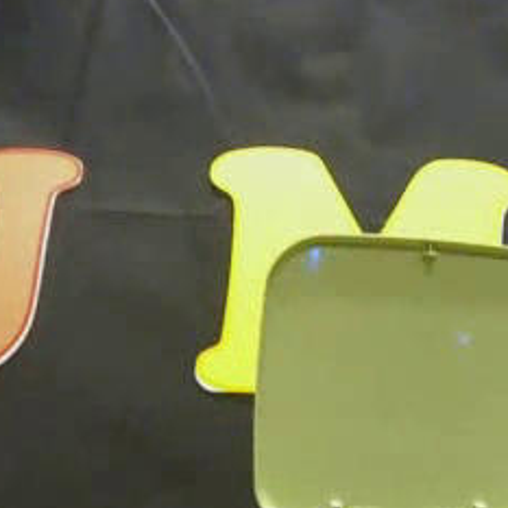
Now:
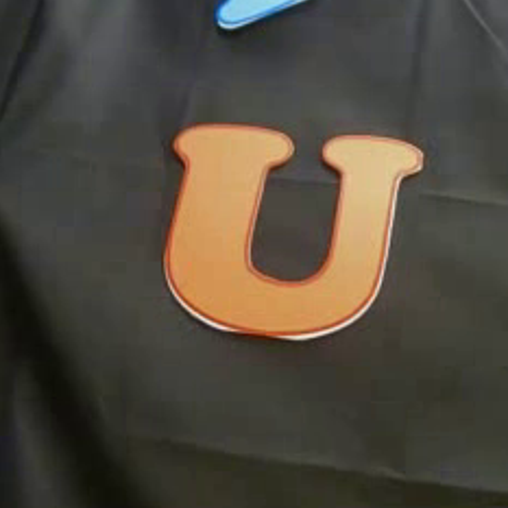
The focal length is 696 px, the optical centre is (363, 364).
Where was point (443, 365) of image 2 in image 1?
[110, 402]
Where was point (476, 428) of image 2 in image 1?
[153, 471]
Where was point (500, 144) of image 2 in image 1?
[171, 146]
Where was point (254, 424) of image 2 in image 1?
out of view
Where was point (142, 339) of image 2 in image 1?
out of view
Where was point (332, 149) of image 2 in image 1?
out of view
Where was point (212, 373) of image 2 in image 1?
out of view
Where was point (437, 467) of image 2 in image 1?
out of view
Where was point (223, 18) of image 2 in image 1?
out of view
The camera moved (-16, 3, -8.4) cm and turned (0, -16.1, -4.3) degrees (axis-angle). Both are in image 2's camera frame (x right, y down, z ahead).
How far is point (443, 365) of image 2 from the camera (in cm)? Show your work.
Match in image 1: (110, 402)
Lens distortion: too large to triangulate
Depth ≈ 78.1 cm
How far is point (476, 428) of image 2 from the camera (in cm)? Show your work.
Match in image 1: (153, 471)
Lens distortion: too large to triangulate
Depth ≈ 77.1 cm
